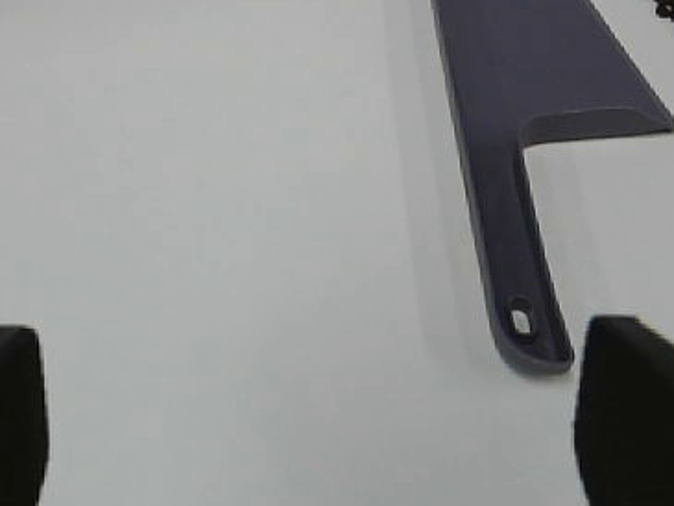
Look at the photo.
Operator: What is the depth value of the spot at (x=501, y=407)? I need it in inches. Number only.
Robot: 15.3
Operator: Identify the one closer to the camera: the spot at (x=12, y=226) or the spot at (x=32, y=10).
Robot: spot at (x=12, y=226)
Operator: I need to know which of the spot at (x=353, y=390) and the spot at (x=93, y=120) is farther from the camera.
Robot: spot at (x=93, y=120)
